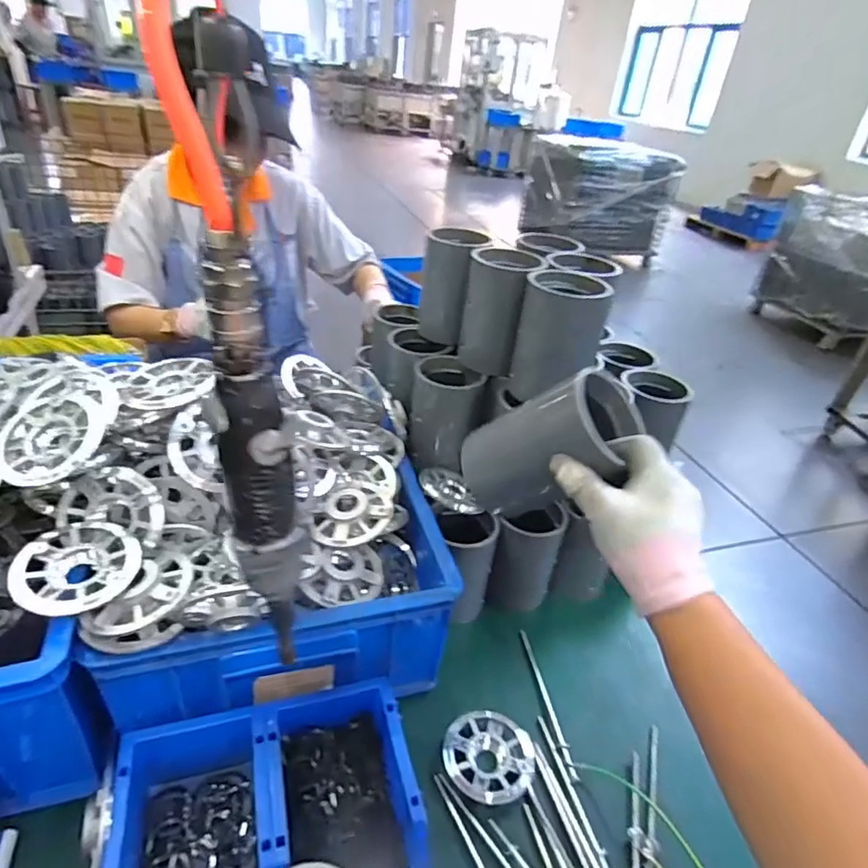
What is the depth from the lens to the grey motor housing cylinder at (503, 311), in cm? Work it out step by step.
Edges: (511, 248), (471, 370)
True size across the line of sight ≈ 14.2 cm
Size in pixels = √((511 − 471)² + (370 − 248)²) = 128 px
Focal length ≈ 560 px
Depth = focal length × true size ÷ size in pixels = 560 × 14.2 ÷ 128 = 62.1 cm
